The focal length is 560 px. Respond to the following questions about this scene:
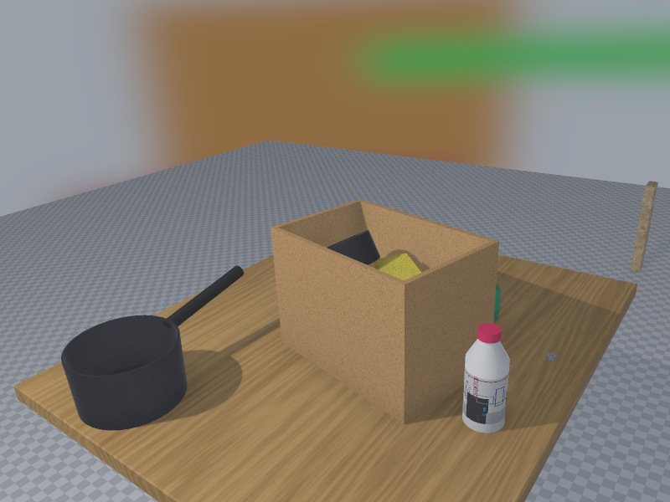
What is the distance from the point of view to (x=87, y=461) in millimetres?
2002

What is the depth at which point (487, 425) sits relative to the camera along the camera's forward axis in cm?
76.5

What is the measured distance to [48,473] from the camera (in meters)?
1.954

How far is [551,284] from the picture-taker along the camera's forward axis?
116.6 cm

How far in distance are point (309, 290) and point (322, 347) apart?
9.7cm

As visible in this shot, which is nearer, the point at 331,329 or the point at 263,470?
the point at 263,470

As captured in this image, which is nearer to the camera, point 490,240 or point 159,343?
point 490,240

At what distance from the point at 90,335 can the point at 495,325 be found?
0.621 m

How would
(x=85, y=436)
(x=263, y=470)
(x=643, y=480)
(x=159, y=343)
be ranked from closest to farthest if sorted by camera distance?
(x=263, y=470) → (x=85, y=436) → (x=159, y=343) → (x=643, y=480)

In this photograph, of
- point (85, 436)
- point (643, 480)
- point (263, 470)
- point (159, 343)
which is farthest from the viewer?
point (643, 480)

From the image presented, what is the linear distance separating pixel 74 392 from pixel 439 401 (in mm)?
529

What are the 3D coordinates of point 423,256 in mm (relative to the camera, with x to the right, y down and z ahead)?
(148, 9, 941)

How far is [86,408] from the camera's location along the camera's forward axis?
804mm

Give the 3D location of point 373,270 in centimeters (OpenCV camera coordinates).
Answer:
(5.2, 2.6, 75.0)

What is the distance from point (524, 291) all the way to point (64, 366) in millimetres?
846

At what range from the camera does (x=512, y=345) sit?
37.97 inches

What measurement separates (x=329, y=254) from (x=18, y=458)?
1.823 meters

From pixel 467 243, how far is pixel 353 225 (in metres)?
0.244

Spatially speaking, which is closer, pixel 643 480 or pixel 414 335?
pixel 414 335

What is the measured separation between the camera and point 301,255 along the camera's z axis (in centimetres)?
87.5

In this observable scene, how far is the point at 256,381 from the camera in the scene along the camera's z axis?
35.59 inches

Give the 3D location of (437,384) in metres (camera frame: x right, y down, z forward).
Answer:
(0.150, 0.195, 0.821)

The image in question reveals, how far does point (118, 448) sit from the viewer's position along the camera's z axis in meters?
0.775
